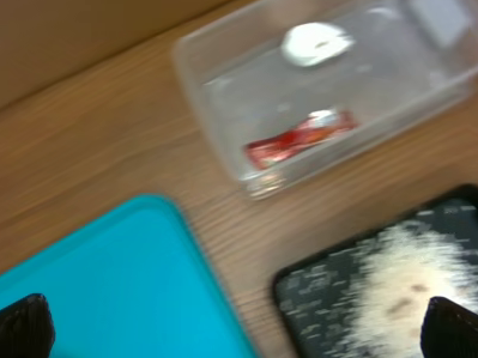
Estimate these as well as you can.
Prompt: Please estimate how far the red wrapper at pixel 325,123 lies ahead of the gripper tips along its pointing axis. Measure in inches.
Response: Looks like 15.7in.

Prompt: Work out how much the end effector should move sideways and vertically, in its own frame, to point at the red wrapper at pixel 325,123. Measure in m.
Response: It's 0.110m right and 0.074m down in the gripper's frame.

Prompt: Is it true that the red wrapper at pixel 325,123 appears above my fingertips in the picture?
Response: Yes.

